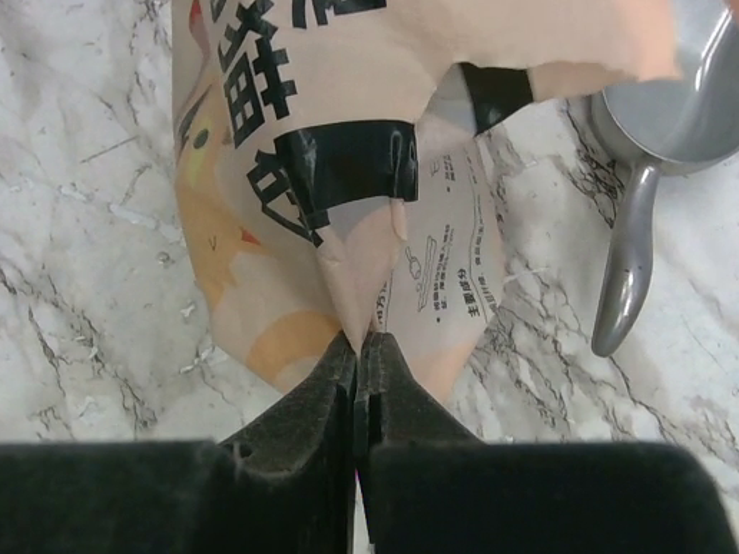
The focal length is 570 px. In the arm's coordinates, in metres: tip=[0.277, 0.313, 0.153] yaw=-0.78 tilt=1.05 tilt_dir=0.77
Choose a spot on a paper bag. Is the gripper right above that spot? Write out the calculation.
Paper bag: at (337, 211)
Where the gripper would land: (361, 354)
Offset right in the picture ≈ -0.006 m
Offset up in the picture ≈ 0.028 m
Picture right, in the arm's axes = (cos(yaw), sin(yaw)) = (cos(-0.78), sin(-0.78)) = (0.711, -0.703)
Picture up, in the arm's axes = (-sin(yaw), cos(yaw)) = (0.703, 0.711)
Move = offset right × picture right + offset up × picture up = -0.006 × (0.711, -0.703) + 0.028 × (0.703, 0.711) = (0.015, 0.024) m
Target = tip + move = (0.277, 0.313) + (0.015, 0.024) = (0.292, 0.337) m
Length of the move = √(0.015² + 0.024²) = 0.028 m
Lined up (within 0.02 m)? 0.028 ≥ 0.02, so no
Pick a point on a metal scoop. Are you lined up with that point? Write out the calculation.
Metal scoop: at (662, 126)
Where the gripper would land: (361, 354)
Offset right in the picture ≈ 0.163 m
Offset up in the picture ≈ 0.121 m
Picture right, in the arm's axes = (cos(yaw), sin(yaw)) = (cos(-0.78), sin(-0.78)) = (0.711, -0.703)
Picture up, in the arm's axes = (-sin(yaw), cos(yaw)) = (0.703, 0.711)
Move = offset right × picture right + offset up × picture up = 0.163 × (0.711, -0.703) + 0.121 × (0.703, 0.711) = (0.201, -0.029) m
Target = tip + move = (0.277, 0.313) + (0.201, -0.029) = (0.478, 0.284) m
Length of the move = √(0.201² + (-0.029)²) = 0.203 m
Lined up (within 0.02 m)? 0.203 ≥ 0.02, so no
